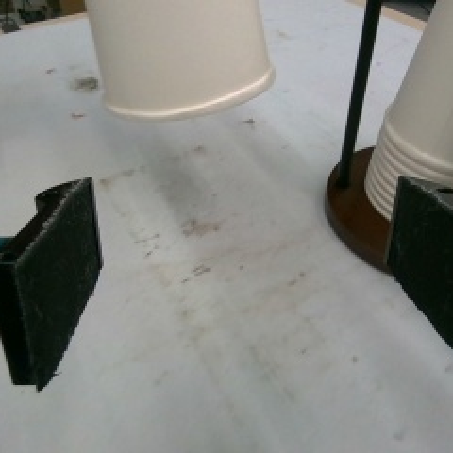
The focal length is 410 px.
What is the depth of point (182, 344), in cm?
18.0
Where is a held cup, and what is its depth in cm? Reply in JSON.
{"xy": [184, 48], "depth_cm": 14.7}
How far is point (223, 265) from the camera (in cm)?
21.1
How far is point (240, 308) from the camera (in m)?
0.192
